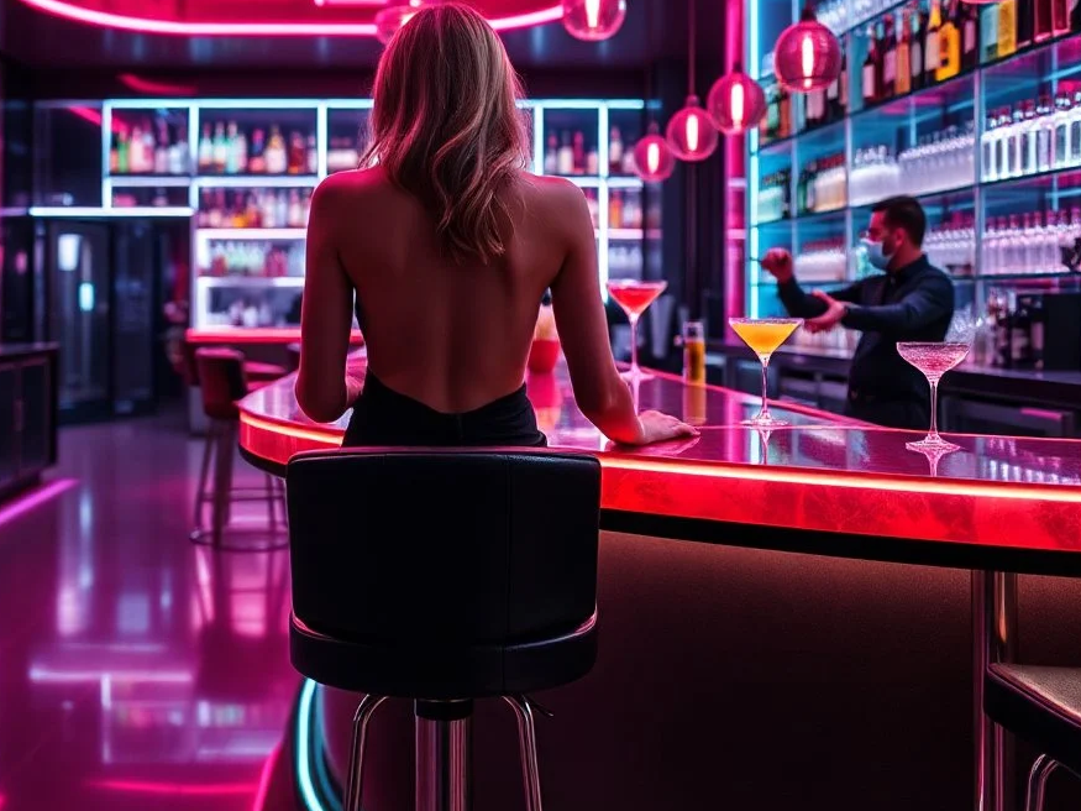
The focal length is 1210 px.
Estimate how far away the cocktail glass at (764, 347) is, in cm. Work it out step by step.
Edge pixels: (764, 318), (764, 427)
True size ≈ 21.6 cm
Size in pixels = 427 - 318 = 109 px
Distance from the camera = focal length * true size / size in pixels = 1210 * 21.6 / 109 = 239.8 cm
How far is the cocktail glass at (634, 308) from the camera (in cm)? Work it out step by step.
Edge pixels: (623, 280), (645, 377)
True size ≈ 27.4 cm
Size in pixels = sqrt((645 - 623)^2 + (377 - 280)^2) = 99 px
Distance from the camera = focal length * true size / size in pixels = 1210 * 27.4 / 99 = 334.9 cm
